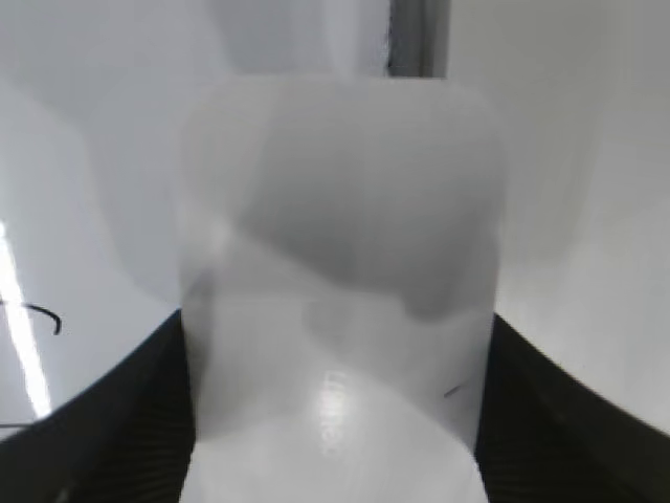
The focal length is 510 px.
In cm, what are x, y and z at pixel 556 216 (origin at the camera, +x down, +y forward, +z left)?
(-0.6, 18.5, -7.8)

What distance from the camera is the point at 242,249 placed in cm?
10.0

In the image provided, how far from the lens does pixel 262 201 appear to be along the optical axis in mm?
98

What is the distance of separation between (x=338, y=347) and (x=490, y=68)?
0.107 m

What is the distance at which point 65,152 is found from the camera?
0.537 feet

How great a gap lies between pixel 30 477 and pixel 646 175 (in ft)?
0.633

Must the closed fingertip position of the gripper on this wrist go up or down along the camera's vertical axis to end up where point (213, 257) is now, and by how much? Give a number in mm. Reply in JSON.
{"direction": "up", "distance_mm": 21}

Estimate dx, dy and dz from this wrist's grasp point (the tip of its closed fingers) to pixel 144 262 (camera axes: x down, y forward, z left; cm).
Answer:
(-1.5, 5.8, 6.6)

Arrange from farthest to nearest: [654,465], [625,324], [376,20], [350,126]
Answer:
[625,324] → [376,20] → [350,126] → [654,465]

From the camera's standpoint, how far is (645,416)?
22.4 centimetres

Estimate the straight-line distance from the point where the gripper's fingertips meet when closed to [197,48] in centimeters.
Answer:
9.6

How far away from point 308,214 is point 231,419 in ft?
0.165

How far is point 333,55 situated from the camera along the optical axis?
155 millimetres

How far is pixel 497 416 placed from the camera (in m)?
0.095

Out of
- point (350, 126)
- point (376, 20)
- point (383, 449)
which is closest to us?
point (350, 126)

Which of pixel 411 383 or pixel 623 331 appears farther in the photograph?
pixel 623 331

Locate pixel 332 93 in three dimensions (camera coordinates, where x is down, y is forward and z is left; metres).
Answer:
(-0.025, 0.094, 0.001)

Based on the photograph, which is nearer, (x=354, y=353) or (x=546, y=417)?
(x=546, y=417)

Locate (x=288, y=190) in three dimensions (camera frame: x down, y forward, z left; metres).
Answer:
(-0.008, 0.097, 0.009)

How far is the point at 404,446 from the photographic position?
116 millimetres

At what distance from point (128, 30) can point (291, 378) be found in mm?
112

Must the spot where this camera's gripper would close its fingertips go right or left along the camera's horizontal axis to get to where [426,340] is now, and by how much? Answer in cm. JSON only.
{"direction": "right", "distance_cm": 2.0}

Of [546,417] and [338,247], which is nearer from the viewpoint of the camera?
[546,417]

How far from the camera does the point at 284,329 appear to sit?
0.344 feet

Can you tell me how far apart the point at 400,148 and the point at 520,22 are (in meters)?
0.092

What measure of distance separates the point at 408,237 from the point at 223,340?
0.142 ft

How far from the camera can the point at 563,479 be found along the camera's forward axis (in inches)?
2.73
